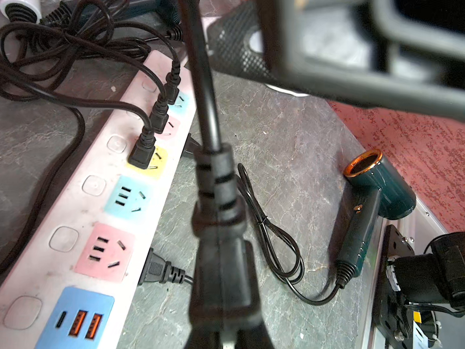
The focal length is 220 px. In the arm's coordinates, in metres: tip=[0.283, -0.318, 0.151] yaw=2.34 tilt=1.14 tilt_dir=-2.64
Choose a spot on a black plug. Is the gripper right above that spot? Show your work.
Black plug: pixel (158, 272)
Spot straight below the gripper: (149, 297)
Gap right in the image ≈ 0.000 m
Gap up in the image ≈ 0.016 m
Image right, in the arm's axes = (cos(yaw), sin(yaw)) = (cos(2.34), sin(2.34)) = (-0.696, 0.718)
Image up, in the arm's axes = (-sin(yaw), cos(yaw)) = (-0.718, -0.696)
Move = gap right × image right + gap up × image up = 0.000 × (-0.696, 0.718) + 0.016 × (-0.718, -0.696) = (-0.011, -0.011) m
New position = tip + move = (0.283, -0.318) + (-0.011, -0.011) = (0.272, -0.329) m
Distance to move = √((-0.011)² + (-0.011)²) = 0.016 m
Lined up (within 0.02 m)? 0.016 < 0.02, so yes
